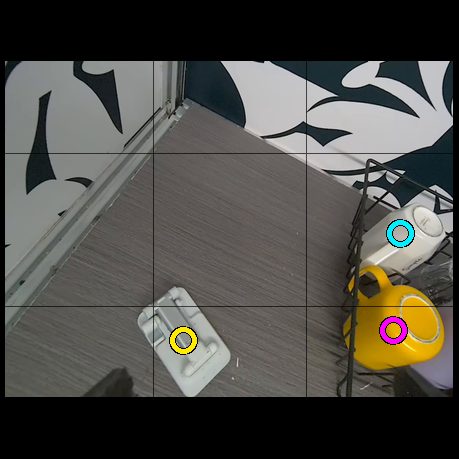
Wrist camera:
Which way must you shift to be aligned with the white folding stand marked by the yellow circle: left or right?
left
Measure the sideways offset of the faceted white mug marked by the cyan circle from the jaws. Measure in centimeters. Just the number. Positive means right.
19.3
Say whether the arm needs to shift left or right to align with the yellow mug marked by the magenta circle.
right
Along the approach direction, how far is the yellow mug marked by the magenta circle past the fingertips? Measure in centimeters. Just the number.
15.9
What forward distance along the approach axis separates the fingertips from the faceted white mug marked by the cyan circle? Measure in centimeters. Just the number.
26.2
